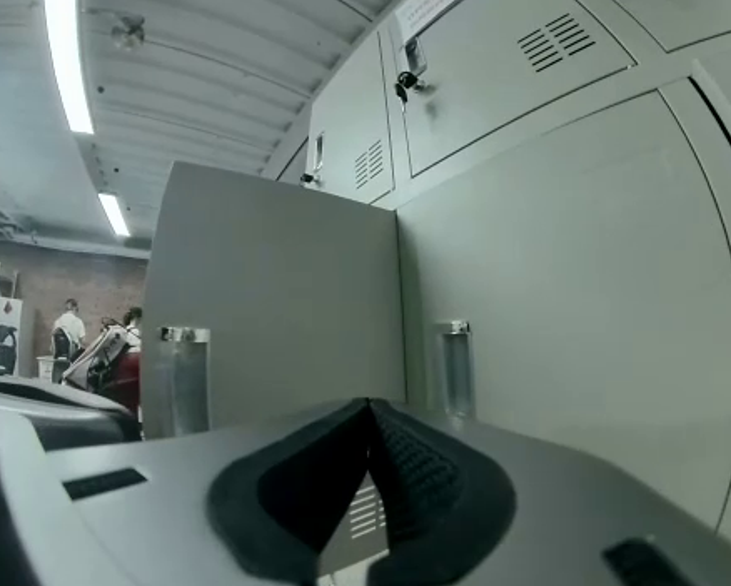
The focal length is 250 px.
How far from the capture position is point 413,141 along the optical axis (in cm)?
29.0

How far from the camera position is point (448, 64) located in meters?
0.24

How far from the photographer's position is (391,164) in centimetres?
32.2

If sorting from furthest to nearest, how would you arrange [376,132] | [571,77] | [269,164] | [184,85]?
[269,164]
[184,85]
[376,132]
[571,77]

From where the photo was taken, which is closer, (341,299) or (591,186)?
(591,186)

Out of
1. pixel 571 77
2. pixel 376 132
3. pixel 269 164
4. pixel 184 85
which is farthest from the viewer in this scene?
pixel 269 164

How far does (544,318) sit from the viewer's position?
6.56 inches

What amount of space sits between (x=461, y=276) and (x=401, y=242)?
95 millimetres

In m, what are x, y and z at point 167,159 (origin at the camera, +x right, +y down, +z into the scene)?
(-1.988, -1.304, 1.953)

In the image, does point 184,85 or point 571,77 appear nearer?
point 571,77

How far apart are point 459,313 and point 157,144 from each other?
2862mm

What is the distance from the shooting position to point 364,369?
25.5 centimetres

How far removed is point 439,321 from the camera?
0.25 m

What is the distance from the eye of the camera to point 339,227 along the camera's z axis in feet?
0.87

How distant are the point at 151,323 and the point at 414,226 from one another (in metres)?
0.27

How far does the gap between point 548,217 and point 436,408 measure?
0.20 m

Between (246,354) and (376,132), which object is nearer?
(246,354)

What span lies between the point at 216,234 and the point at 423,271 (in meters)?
0.21

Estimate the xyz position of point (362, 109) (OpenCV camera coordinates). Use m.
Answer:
(-0.006, -0.332, 0.392)

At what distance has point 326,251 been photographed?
0.827ft

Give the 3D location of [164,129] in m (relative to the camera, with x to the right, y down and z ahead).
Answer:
(-1.743, -1.376, 1.583)

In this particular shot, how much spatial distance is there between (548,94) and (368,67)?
394 millimetres

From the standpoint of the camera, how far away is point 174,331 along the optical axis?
170mm
